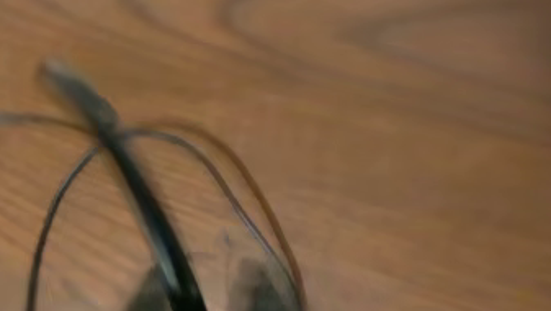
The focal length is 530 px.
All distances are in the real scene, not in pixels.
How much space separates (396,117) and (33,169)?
283 millimetres

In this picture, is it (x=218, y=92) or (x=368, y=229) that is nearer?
(x=368, y=229)

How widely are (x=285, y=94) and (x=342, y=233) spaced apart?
105 millimetres

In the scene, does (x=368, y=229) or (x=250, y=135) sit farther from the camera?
(x=250, y=135)

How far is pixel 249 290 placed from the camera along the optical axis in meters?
0.364

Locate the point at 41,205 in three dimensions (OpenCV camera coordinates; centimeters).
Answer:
(-18.6, 4.0, 40.5)

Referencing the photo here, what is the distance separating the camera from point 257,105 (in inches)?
15.35

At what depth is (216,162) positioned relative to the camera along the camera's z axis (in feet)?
1.269

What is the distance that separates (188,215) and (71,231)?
97mm

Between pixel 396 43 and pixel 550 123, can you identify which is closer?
pixel 550 123

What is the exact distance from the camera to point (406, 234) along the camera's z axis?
1.163 feet

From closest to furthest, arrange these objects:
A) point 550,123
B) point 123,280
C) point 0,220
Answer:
point 550,123
point 123,280
point 0,220

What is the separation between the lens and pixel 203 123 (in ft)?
1.293

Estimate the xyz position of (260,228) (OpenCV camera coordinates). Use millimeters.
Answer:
(-11, 50, 371)

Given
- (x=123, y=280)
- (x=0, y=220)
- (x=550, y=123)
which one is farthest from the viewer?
(x=0, y=220)

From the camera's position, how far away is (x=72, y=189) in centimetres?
40.3

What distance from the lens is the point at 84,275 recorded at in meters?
0.386

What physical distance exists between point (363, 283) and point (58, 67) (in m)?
0.295

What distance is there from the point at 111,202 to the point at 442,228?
0.231 metres

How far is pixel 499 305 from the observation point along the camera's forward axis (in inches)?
13.29

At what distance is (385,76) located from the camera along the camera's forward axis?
37.8cm

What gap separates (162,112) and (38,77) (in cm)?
12.4

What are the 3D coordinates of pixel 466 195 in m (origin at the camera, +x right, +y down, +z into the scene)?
(0.117, 0.024, 0.353)
